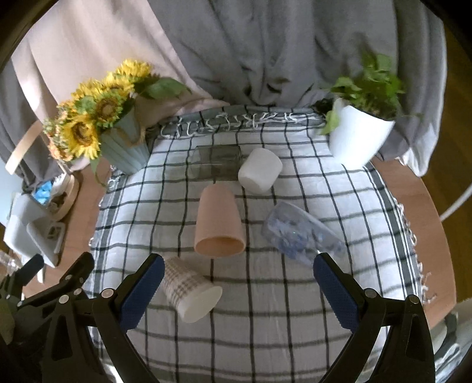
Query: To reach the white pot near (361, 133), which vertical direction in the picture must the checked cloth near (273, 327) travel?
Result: up
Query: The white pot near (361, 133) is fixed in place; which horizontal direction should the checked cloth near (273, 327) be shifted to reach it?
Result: right
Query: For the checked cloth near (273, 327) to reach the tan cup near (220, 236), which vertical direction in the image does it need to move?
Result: up
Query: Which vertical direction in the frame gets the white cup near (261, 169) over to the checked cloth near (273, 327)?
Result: down
